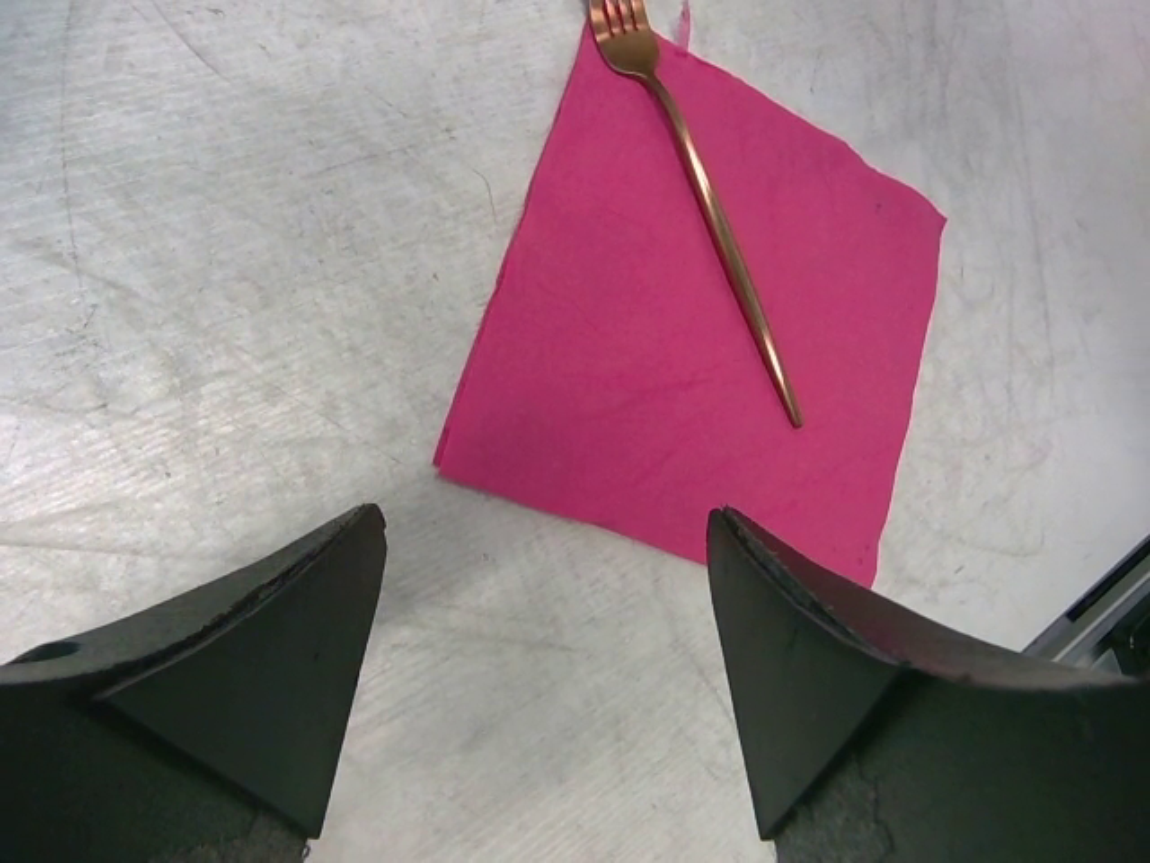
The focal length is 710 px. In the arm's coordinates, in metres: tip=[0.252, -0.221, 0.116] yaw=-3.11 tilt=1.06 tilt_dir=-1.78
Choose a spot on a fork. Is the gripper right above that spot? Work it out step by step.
Fork: pixel (624, 36)
Spot straight below the gripper: (443, 523)
Offset right in the picture ≈ 0.063 m
Offset up in the picture ≈ 0.192 m
Picture right, in the arm's axes = (cos(yaw), sin(yaw)) = (cos(-3.11), sin(-3.11)) = (-1.000, -0.032)
Picture up, in the arm's axes = (-sin(yaw), cos(yaw)) = (0.032, -1.000)
Move = offset right * picture right + offset up * picture up = 0.063 * (-1.000, -0.032) + 0.192 * (0.032, -1.000) = (-0.057, -0.194) m
Goal = tip + move = (0.252, -0.221) + (-0.057, -0.194) = (0.195, -0.415) m
Distance to move = sqrt((-0.057)^2 + (-0.194)^2) = 0.202 m
Lined up (within 0.02 m)? 0.202 >= 0.02, so no
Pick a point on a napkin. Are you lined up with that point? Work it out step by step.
Napkin: pixel (617, 405)
Spot straight below the gripper: (443, 523)
Offset right in the picture ≈ 0.064 m
Offset up in the picture ≈ 0.045 m
Picture right, in the arm's axes = (cos(yaw), sin(yaw)) = (cos(-3.11), sin(-3.11)) = (-1.000, -0.032)
Picture up, in the arm's axes = (-sin(yaw), cos(yaw)) = (0.032, -1.000)
Move = offset right * picture right + offset up * picture up = 0.064 * (-1.000, -0.032) + 0.045 * (0.032, -1.000) = (-0.063, -0.047) m
Goal = tip + move = (0.252, -0.221) + (-0.063, -0.047) = (0.189, -0.268) m
Distance to move = sqrt((-0.063)^2 + (-0.047)^2) = 0.079 m
Lined up (within 0.02 m)? 0.079 >= 0.02, so no
